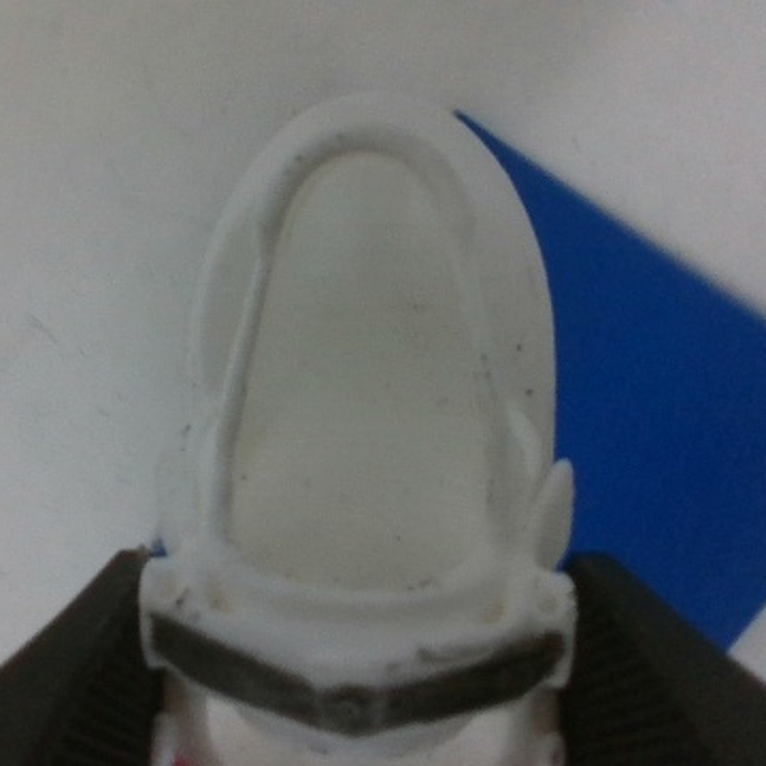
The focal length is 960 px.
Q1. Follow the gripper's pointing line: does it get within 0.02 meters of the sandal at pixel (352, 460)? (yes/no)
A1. yes

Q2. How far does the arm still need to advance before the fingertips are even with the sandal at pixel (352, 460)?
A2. 0.038 meters

